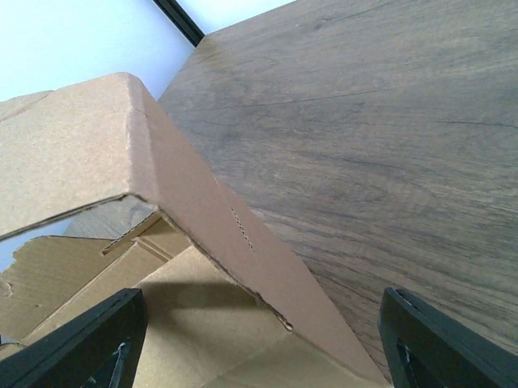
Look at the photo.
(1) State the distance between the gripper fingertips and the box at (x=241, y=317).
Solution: Around 0.3 in
